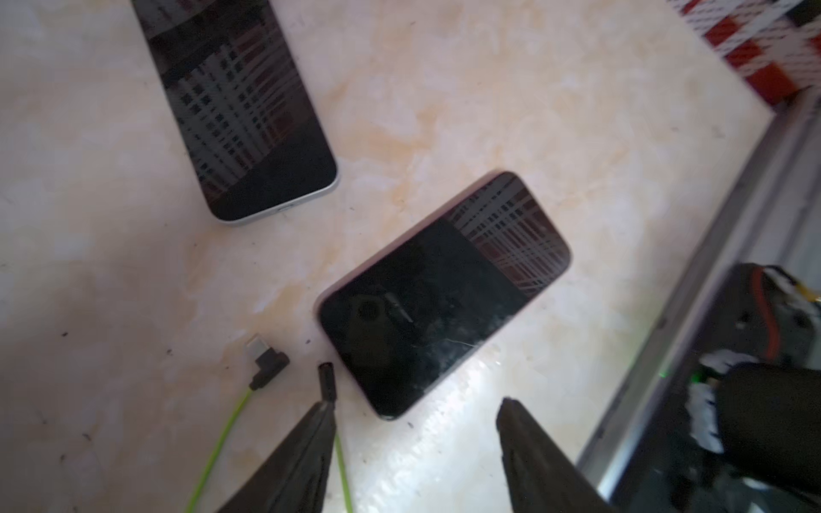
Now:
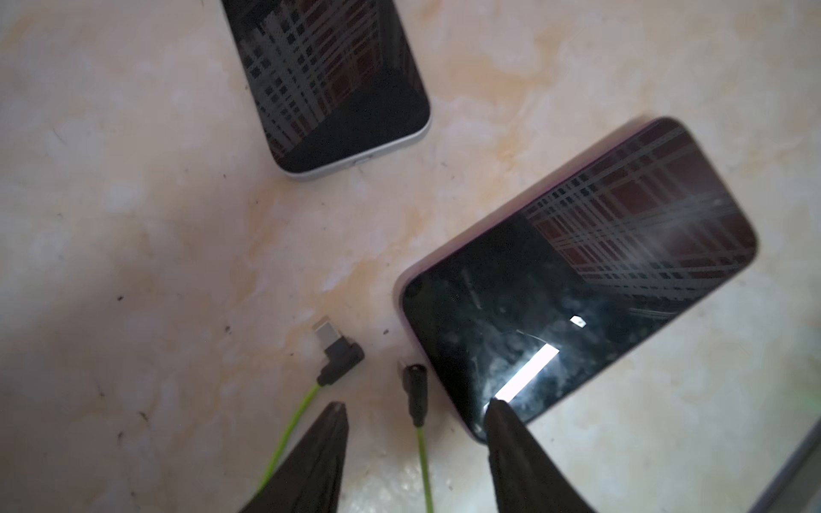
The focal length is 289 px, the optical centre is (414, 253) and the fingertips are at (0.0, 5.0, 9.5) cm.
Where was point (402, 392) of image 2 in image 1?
[322, 389]
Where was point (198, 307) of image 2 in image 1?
[141, 335]
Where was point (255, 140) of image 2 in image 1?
[193, 195]
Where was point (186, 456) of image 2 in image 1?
[129, 467]
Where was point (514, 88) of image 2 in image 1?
[403, 151]
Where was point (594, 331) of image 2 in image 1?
[464, 325]
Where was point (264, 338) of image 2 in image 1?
[202, 356]
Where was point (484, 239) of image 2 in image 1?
[383, 262]
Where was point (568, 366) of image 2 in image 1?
[446, 353]
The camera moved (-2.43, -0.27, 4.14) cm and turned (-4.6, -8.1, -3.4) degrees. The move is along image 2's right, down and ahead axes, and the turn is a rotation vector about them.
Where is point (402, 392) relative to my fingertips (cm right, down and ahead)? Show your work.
In image 1: (322, 389)
Lens distortion: small
With the camera's turn undone = (322, 389) rotated by (4.6, 8.1, 3.4) degrees = (361, 353)
Parallax in x = 361 - 402 = -41 px
Pixels from centre = 361 - 414 = -53 px
Depth = (focal length * move right - pixels from centre * move ahead) / parallax = (289 * (-2.43) - (-53) * 4.14) / (-41) = (-702.27 - (-219.42)) / (-41) = -482.85 / (-41) = 11.8 cm
Right of the camera ~ -0.5 cm
Down from the camera ~ 5.3 cm
Offset = (right, down, depth) - fingertips = (-0.5, 5.3, 11.8) - (0.0, 5.0, 9.5) = (-0.5, 0.3, 2.3) cm
Between the fingers? no
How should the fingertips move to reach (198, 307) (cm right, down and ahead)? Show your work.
In image 1: (141, 335)
Lens distortion: small, but non-square pixels can throw off triangulation
Depth ~ 11.9 cm
Right of the camera ~ -9.0 cm
Down from the camera ~ 2.1 cm
Offset = (right, down, depth) - fingertips = (-9.0, 2.1, 11.9) - (0.0, 5.0, 9.5) = (-9.0, -2.9, 2.4) cm
Between the fingers? no
